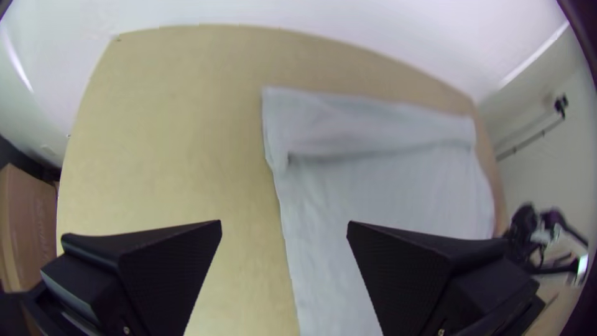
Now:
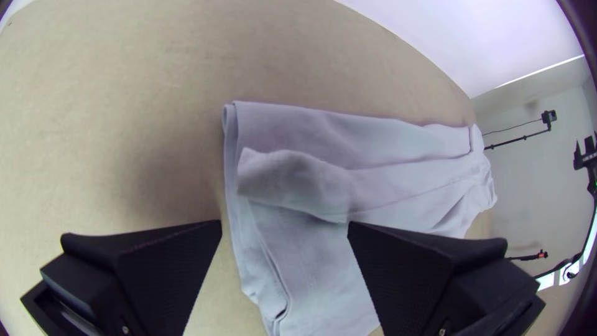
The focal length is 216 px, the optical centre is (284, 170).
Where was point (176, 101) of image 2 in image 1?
[242, 90]
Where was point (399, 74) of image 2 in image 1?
[371, 79]
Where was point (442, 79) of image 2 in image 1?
[426, 82]
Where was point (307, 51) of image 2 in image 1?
[302, 71]
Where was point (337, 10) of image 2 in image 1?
[325, 46]
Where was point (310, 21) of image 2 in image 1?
[305, 55]
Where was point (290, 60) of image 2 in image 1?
[293, 75]
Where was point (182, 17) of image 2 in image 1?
[241, 57]
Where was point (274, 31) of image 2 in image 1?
[285, 62]
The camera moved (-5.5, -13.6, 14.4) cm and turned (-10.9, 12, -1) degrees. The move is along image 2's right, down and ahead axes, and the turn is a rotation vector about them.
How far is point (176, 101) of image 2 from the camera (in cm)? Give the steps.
Same point in image 1: (242, 90)
Lens distortion: too large to triangulate
Estimated depth ≈ 11.4 cm
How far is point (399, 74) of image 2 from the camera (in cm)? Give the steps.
Same point in image 1: (371, 79)
Lens distortion: too large to triangulate
Estimated depth ≈ 25.0 cm
